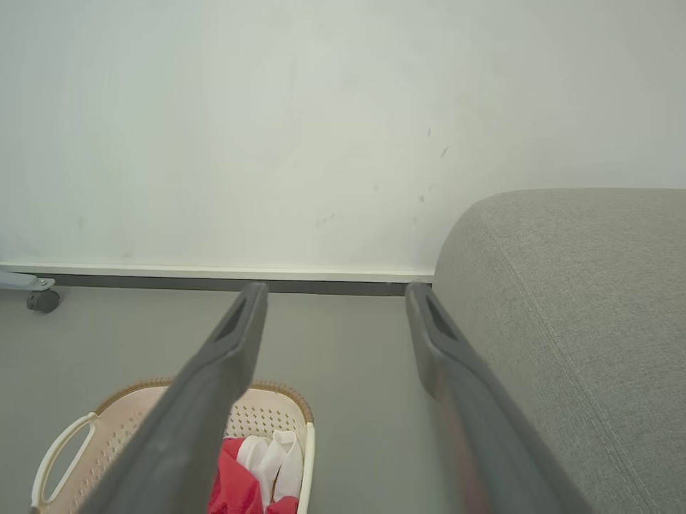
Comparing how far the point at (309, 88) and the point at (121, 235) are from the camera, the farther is the point at (121, 235).
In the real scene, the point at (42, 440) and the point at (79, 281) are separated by 43.6 centimetres, point to point.
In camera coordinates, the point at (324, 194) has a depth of 69.4 centimetres.
